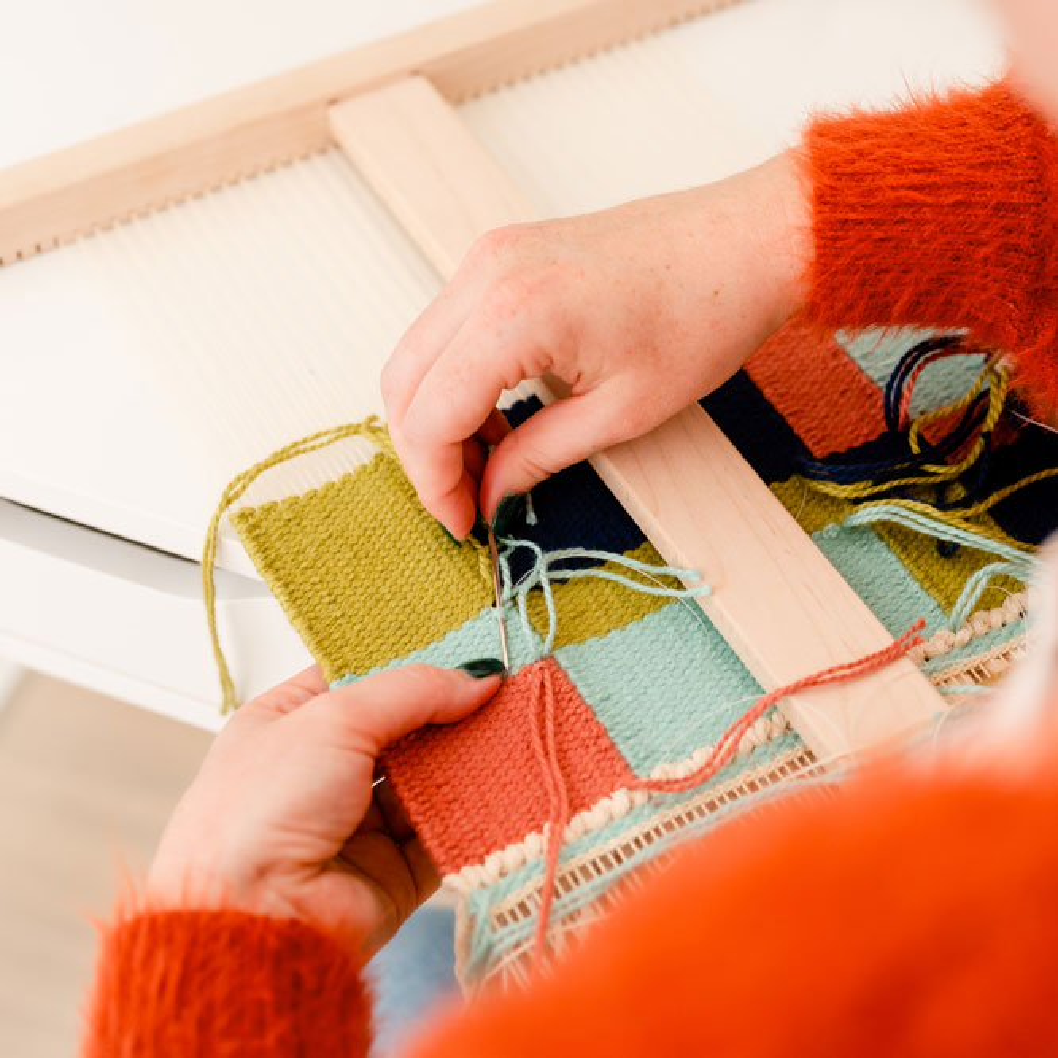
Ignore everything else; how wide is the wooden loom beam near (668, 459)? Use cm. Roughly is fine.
4 centimeters
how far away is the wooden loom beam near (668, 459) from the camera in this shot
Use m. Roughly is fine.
0.53 meters
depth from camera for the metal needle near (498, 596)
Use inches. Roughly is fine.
21 inches
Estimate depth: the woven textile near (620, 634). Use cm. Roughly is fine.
52 centimeters
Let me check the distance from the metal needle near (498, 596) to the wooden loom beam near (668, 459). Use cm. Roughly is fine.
7 centimeters
